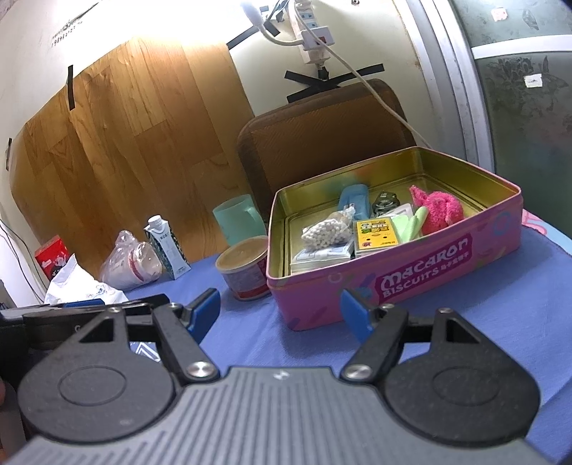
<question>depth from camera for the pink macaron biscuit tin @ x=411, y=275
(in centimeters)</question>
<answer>22.5 cm.</answer>
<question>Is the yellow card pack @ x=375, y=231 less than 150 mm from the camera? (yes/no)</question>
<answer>No.</answer>
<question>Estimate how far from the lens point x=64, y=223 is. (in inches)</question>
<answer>22.3 in.</answer>
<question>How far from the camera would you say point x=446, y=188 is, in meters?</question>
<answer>0.389 m.</answer>
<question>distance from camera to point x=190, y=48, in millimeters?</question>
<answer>443 mm.</answer>
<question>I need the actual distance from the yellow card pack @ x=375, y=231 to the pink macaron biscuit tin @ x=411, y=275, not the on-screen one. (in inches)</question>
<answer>3.7 in.</answer>
